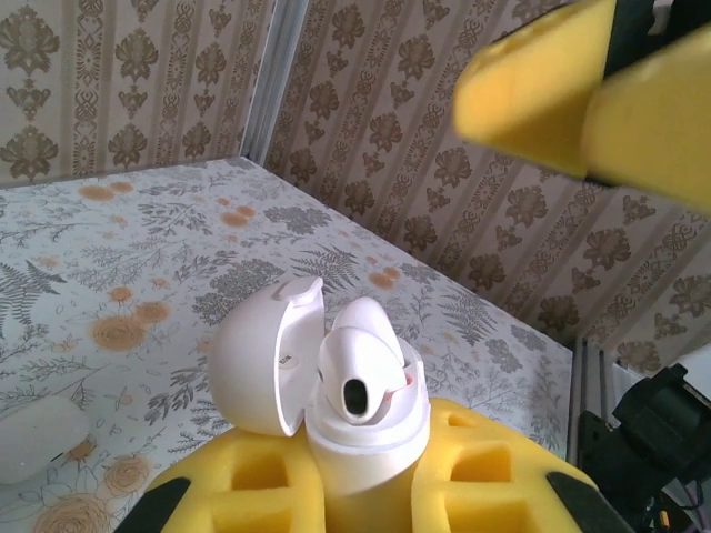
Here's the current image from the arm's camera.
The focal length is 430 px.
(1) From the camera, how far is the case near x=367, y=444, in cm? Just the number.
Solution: 6.3
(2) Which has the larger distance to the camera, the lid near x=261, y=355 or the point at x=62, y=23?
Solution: point at x=62, y=23
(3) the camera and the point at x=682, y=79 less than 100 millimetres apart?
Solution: Yes.
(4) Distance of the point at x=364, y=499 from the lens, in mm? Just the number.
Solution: 66
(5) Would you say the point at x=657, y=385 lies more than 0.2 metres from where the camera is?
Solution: Yes.
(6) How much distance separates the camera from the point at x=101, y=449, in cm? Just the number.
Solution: 31.0
